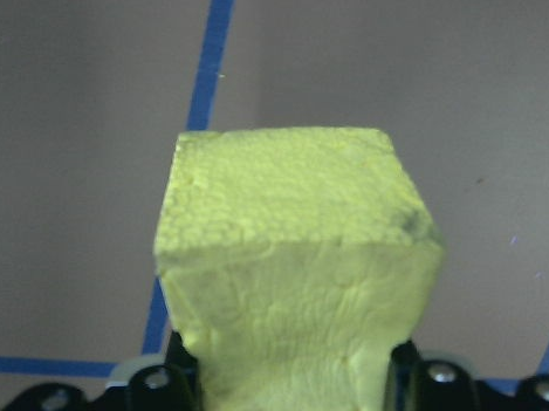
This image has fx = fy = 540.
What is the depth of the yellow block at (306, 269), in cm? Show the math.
Actual size ≈ 6.2 cm
Edges: (156, 269), (439, 269)
Size in pixels = 439 - 156 = 283 px
Depth = focal length × actual size / size in pixels = 540 × 6.2 / 283 = 11.8 cm
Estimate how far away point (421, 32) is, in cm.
25.0
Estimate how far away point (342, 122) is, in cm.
25.9
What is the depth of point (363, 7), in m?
0.242
